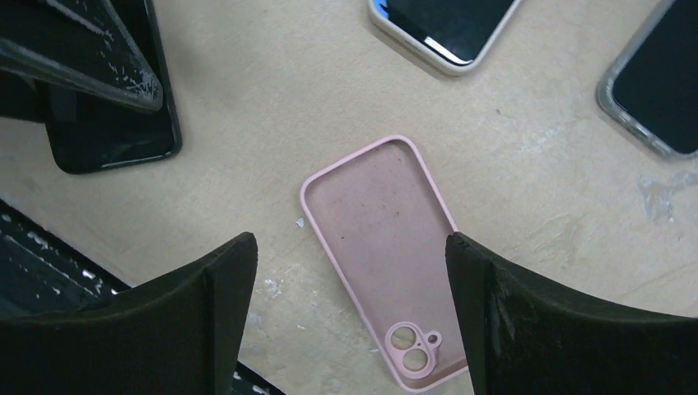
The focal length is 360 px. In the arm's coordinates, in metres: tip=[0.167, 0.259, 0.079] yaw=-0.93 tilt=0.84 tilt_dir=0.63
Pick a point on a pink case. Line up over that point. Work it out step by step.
Pink case: pixel (374, 207)
Going straight down, the gripper lands at: (352, 222)
Offset right in the picture ≈ 0.014 m
Offset up in the picture ≈ 0.008 m
Picture right, in the arm's axes = (cos(yaw), sin(yaw)) = (cos(-0.93), sin(-0.93)) = (0.598, -0.802)
Picture up, in the arm's axes = (-sin(yaw), cos(yaw)) = (0.802, 0.598)
Move = offset right × picture right + offset up × picture up = 0.014 × (0.598, -0.802) + 0.008 × (0.802, 0.598) = (0.015, -0.006) m
Target = tip + move = (0.167, 0.259) + (0.015, -0.006) = (0.182, 0.253) m
Length of the move = √(0.015² + (-0.006)²) = 0.016 m
Already lined up (within 0.02 m)? 0.016 < 0.02, so yes
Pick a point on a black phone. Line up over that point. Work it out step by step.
Black phone: pixel (105, 135)
Going straight down, the gripper lands at: (352, 222)
Offset right in the picture ≈ -0.142 m
Offset up in the picture ≈ 0.052 m
Picture right, in the arm's axes = (cos(yaw), sin(yaw)) = (cos(-0.93), sin(-0.93)) = (0.598, -0.802)
Picture up, in the arm's axes = (-sin(yaw), cos(yaw)) = (0.802, 0.598)
Move = offset right × picture right + offset up × picture up = -0.142 × (0.598, -0.802) + 0.052 × (0.802, 0.598) = (-0.043, 0.145) m
Target = tip + move = (0.167, 0.259) + (-0.043, 0.145) = (0.124, 0.404) m
Length of the move = √((-0.043)² + 0.145²) = 0.151 m
Already lined up (within 0.02 m)? 0.151 ≥ 0.02, so no
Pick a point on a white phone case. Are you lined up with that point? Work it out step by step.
White phone case: pixel (454, 70)
Going straight down, the gripper lands at: (352, 222)
Offset right in the picture ≈ 0.059 m
Offset up in the picture ≈ 0.089 m
Picture right, in the arm's axes = (cos(yaw), sin(yaw)) = (cos(-0.93), sin(-0.93)) = (0.598, -0.802)
Picture up, in the arm's axes = (-sin(yaw), cos(yaw)) = (0.802, 0.598)
Move = offset right × picture right + offset up × picture up = 0.059 × (0.598, -0.802) + 0.089 × (0.802, 0.598) = (0.107, 0.006) m
Target = tip + move = (0.167, 0.259) + (0.107, 0.006) = (0.274, 0.265) m
Length of the move = √(0.107² + 0.006²) = 0.107 m
Lined up (within 0.02 m)? 0.107 ≥ 0.02, so no
